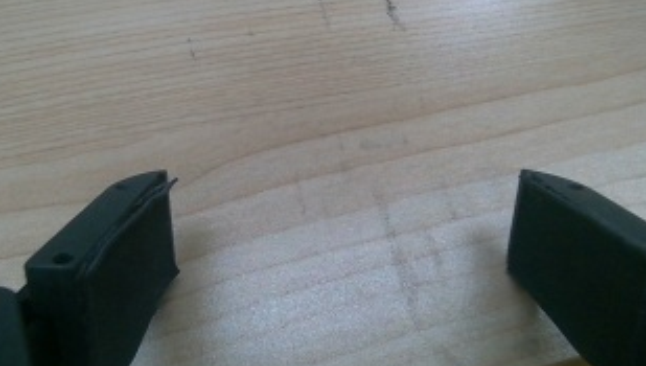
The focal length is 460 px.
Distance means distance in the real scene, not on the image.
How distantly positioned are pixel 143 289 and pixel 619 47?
146 mm

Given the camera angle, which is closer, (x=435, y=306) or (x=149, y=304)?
(x=149, y=304)

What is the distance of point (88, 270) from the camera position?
6.0 centimetres

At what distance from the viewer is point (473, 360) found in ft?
0.316

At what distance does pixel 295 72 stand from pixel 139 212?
0.071 meters

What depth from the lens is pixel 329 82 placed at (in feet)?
0.425

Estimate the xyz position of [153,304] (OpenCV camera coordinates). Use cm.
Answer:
(-3.0, 2.2, 8.0)

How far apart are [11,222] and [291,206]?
7.0 centimetres

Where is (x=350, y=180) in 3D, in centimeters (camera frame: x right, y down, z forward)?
(0.7, -0.1, 11.5)

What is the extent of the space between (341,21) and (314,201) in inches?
2.46

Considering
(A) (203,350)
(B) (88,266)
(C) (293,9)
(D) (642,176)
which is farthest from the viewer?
(C) (293,9)

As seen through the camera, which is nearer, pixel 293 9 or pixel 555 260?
pixel 555 260

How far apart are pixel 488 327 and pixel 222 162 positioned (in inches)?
2.88

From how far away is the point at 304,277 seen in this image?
0.103 m

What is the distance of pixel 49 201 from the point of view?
4.34 inches

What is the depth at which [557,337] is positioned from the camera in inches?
3.89

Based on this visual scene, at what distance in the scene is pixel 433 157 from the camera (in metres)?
0.119

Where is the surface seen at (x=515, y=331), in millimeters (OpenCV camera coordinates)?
(41, 31, 99)

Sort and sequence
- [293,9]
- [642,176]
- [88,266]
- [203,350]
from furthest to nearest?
[293,9], [642,176], [203,350], [88,266]

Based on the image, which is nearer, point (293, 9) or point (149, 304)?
point (149, 304)

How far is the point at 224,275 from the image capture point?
0.103 metres

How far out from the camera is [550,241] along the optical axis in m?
0.081
